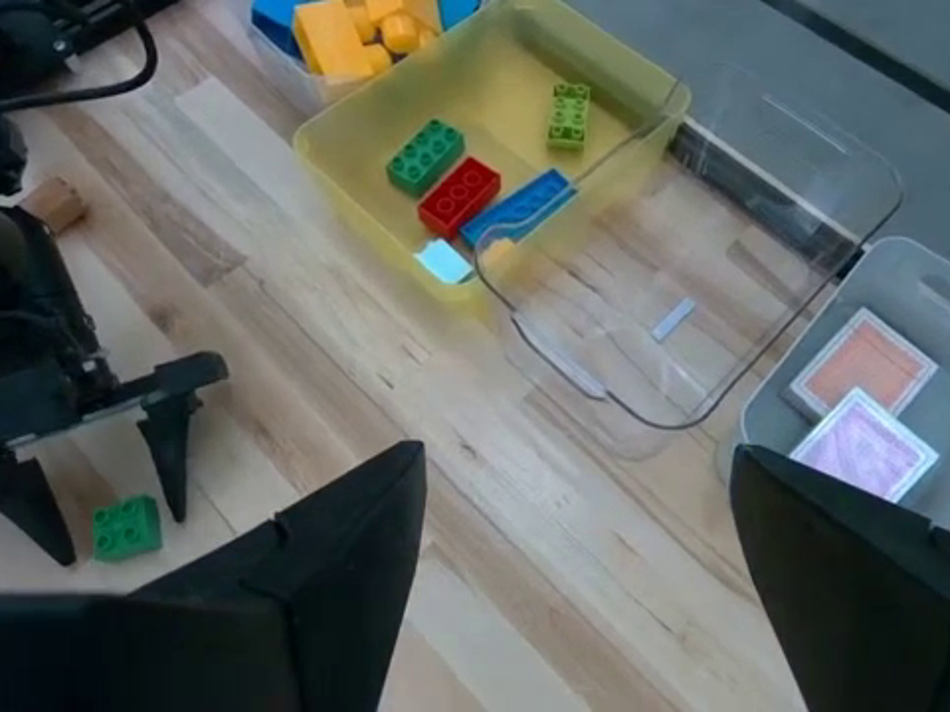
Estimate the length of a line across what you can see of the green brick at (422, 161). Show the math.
Physical size ≈ 7.0 cm
Edges: (397, 187), (456, 128)
Size in the image = sqrt((456 - 397)^2 + (187 - 128)^2) = 83 px
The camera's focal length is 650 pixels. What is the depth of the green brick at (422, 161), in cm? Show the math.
Depth = focal length * physical size / size in the image = 650 * 7.0 / 83 = 54.8 cm
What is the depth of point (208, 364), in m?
0.39
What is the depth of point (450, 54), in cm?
52.8
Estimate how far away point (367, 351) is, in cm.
47.2
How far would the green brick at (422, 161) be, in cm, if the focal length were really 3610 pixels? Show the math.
Depth = focal length * physical size / size in the image = 3610 * 7.0 / 83 = 304.5 cm
